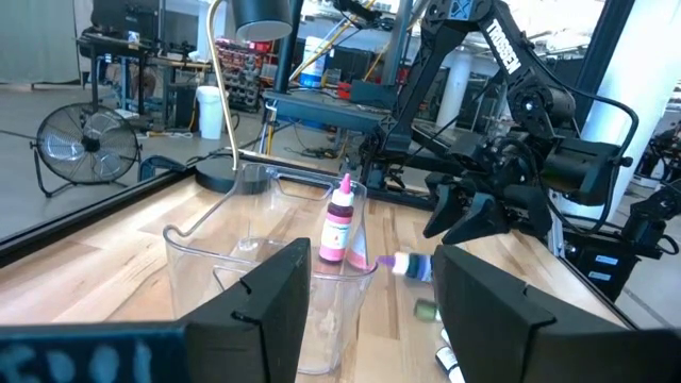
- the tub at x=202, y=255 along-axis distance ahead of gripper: 12.5 centimetres
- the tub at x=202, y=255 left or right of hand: left
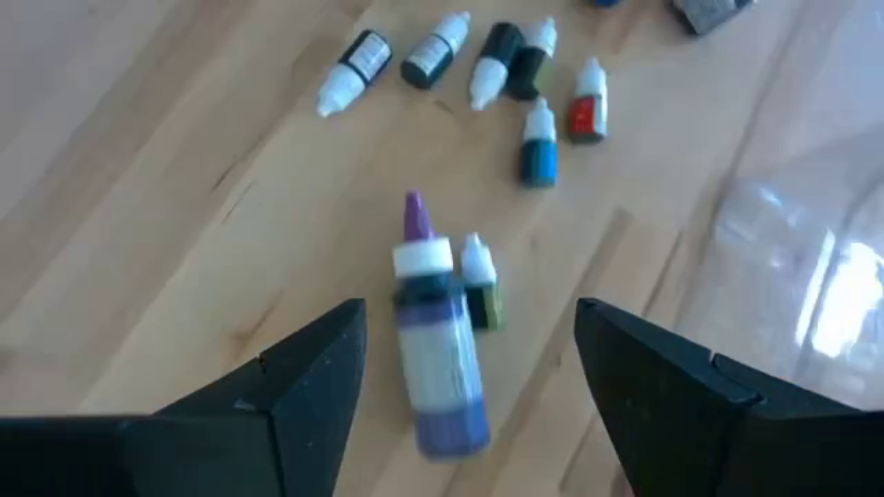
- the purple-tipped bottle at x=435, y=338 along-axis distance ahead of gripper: 7.6 centimetres
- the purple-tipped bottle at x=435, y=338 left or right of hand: left
